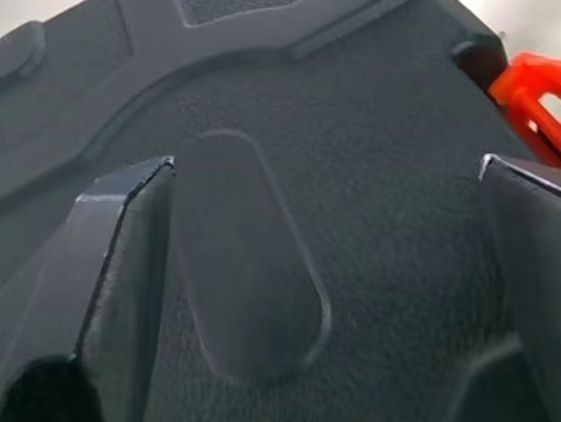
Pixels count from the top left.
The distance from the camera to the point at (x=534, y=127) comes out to 13 cm.
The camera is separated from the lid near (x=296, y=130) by 14 cm.
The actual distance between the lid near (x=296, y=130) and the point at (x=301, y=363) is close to 5 cm.
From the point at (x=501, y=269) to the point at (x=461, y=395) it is 2 cm.
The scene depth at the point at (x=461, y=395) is 10 cm.
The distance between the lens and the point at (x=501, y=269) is 10 cm.
